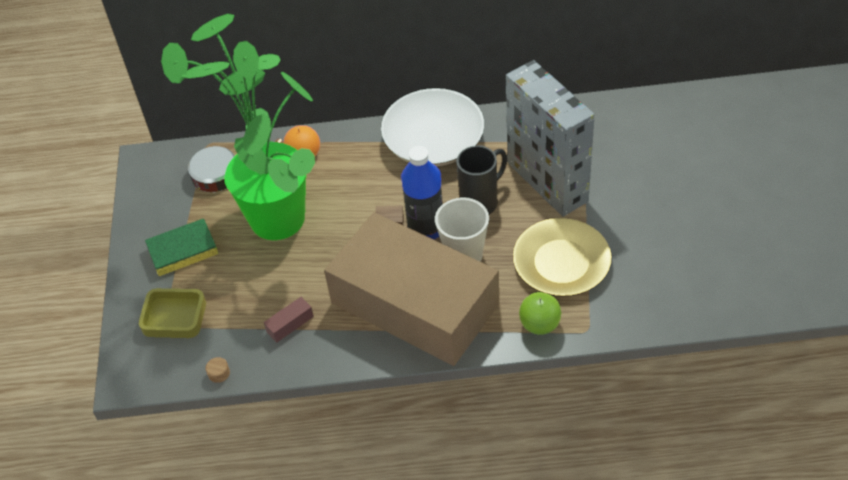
> Where along the depth axis is the box located at column 413, row 287, counting from the camera in centimeters? Round it. Write numbers in words.
one hundred seventy-seven centimetres
> Estimate the camera's range to the sponge located at column 181, row 247. Use centimeters. Round it. Write numbers in words.
one hundred ninety-three centimetres
> Checking: how far is the mug located at column 480, row 175 from my camera right now in centimeters? Round it. Write numbers in words.
one hundred eighty-eight centimetres
